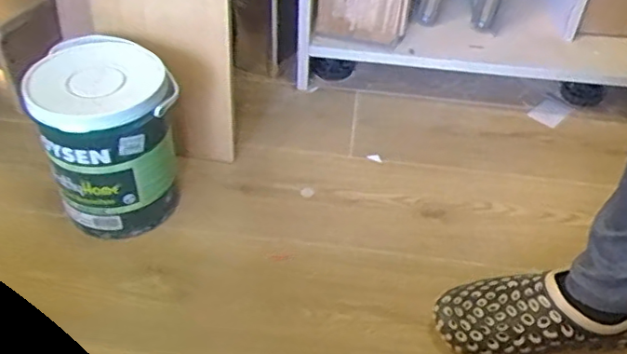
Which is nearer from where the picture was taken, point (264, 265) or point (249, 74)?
point (264, 265)

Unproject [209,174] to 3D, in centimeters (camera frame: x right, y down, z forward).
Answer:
(-15.8, -0.4, 88.6)

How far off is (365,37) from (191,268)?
0.509 meters

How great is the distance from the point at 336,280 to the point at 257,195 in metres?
0.194

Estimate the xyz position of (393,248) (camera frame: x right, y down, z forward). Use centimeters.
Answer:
(11.3, 10.1, 82.3)

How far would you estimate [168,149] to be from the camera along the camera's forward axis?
2.525ft

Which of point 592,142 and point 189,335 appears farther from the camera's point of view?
point 592,142

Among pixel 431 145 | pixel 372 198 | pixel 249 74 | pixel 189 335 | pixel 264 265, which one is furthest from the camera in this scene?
pixel 249 74

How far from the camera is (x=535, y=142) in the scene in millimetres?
1015

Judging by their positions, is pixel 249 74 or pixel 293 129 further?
pixel 249 74

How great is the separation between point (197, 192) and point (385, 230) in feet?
0.925

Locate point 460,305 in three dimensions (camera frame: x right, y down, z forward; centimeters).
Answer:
(17.8, 15.5, 70.2)

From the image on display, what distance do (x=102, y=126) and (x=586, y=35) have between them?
0.867m

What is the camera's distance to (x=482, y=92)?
43.81 inches

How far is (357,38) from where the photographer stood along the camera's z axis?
102.6 cm

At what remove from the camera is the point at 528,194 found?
3.003 feet

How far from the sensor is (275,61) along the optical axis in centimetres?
111.4

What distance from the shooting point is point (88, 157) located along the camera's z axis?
0.711m

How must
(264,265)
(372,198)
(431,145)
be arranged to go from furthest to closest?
(431,145) → (372,198) → (264,265)

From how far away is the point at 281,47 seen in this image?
1.105m

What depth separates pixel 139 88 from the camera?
72.2 centimetres

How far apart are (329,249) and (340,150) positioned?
213 millimetres

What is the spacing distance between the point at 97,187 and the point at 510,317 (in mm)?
536
